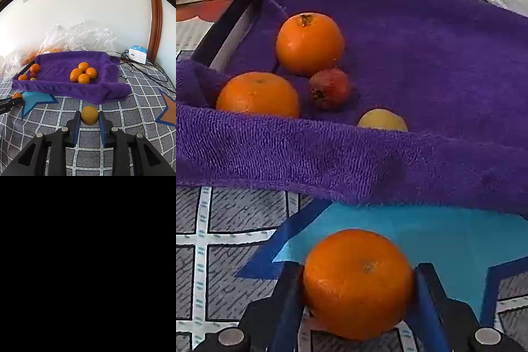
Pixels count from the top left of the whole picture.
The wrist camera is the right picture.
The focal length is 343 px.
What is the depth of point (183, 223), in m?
0.137
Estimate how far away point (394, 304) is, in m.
0.105
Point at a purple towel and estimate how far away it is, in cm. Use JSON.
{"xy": [419, 67], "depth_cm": 23.4}
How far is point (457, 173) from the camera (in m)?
0.149
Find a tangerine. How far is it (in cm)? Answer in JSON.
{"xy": [358, 283], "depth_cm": 10.3}
